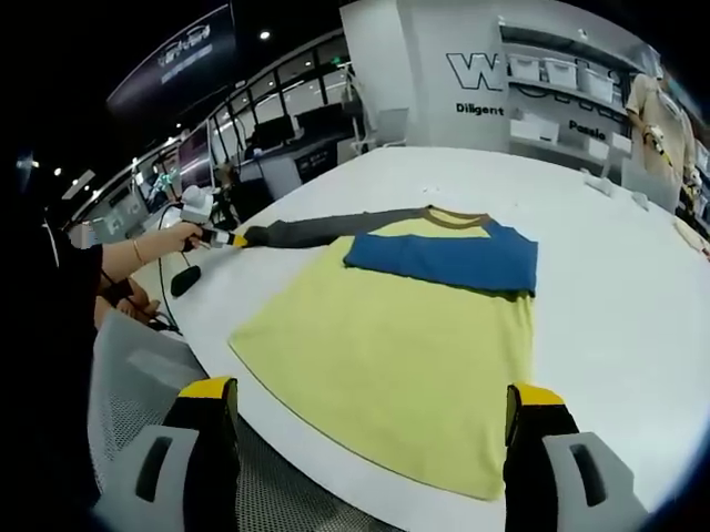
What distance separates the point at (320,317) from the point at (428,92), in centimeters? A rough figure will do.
~276 cm
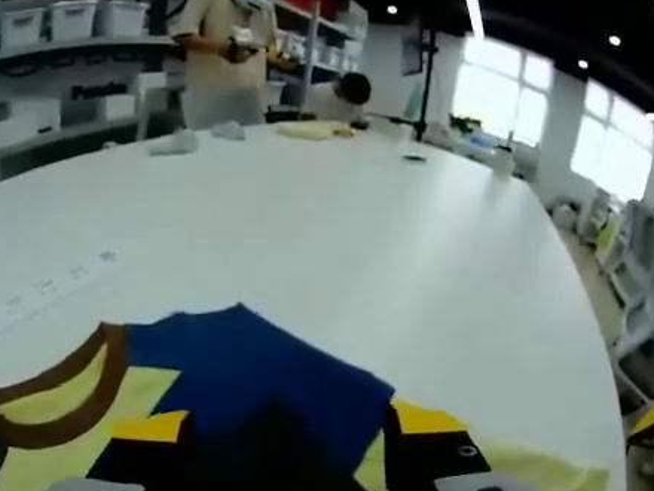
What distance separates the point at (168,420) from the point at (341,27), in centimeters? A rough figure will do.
~439 cm
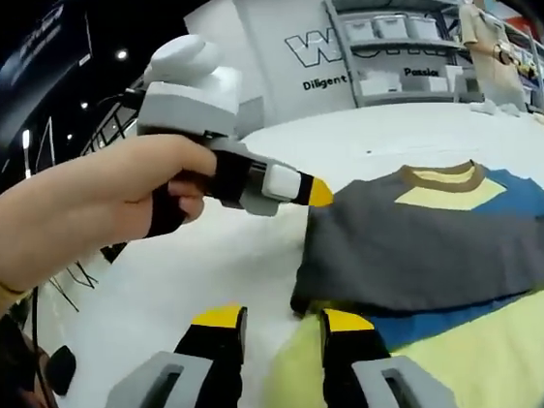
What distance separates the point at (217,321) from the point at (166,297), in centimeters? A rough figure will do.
~15 cm
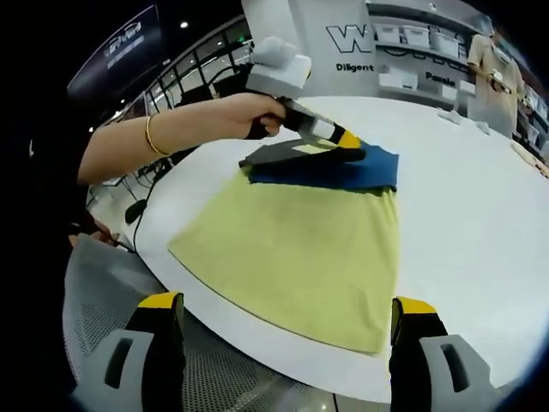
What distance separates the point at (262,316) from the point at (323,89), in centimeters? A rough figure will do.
~285 cm
